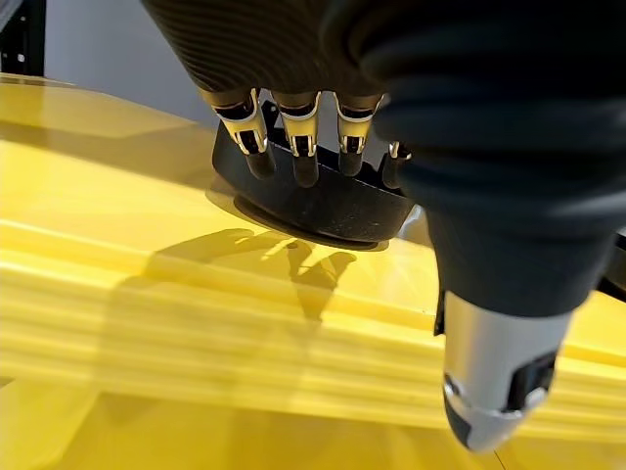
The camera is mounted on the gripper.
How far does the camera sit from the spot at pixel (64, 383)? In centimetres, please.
8.4
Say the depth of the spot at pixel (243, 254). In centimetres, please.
11.5
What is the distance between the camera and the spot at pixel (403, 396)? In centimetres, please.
10.7
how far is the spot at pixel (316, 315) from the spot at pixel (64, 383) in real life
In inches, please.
2.8
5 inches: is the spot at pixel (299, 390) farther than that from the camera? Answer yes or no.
no
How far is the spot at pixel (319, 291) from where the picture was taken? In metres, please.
0.102
